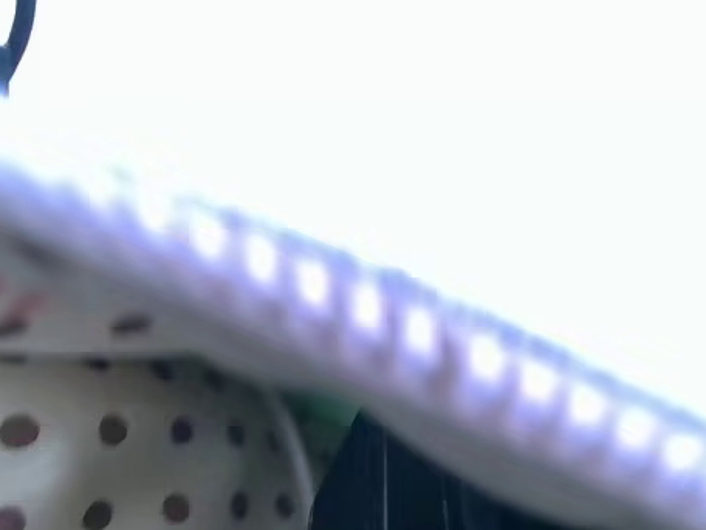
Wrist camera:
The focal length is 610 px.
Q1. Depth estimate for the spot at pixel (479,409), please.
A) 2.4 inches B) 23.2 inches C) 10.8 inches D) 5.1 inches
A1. A)

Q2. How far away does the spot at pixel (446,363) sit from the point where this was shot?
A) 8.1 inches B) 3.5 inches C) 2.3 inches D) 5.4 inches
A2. C)

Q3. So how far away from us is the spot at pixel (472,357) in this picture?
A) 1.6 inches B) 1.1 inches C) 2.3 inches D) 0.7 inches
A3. C)

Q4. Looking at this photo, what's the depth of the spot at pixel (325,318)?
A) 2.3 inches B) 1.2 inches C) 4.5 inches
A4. A)

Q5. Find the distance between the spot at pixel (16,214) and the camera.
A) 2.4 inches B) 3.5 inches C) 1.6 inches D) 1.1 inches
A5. A)

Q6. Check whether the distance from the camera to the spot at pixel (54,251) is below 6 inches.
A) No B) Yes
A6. B)

